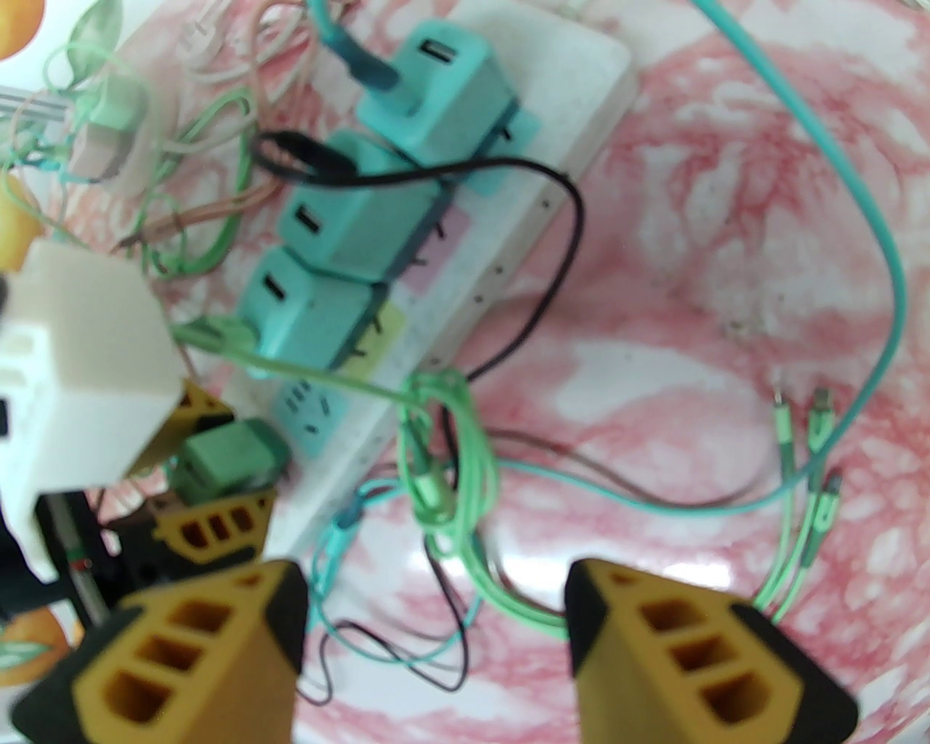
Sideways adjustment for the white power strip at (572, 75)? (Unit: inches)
Looks like 1.8 in right.

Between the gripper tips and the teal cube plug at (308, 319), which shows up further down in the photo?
The gripper tips are further down in the photo.

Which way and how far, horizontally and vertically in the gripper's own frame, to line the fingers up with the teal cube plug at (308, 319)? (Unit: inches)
The in-plane displacement from the gripper axis to the teal cube plug at (308, 319) amounts to 1.6 in left and 1.1 in up.

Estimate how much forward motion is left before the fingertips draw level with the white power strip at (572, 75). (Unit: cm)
The white power strip at (572, 75) is 11.0 cm ahead.

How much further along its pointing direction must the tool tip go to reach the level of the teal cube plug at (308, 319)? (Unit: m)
That'd be 0.077 m.

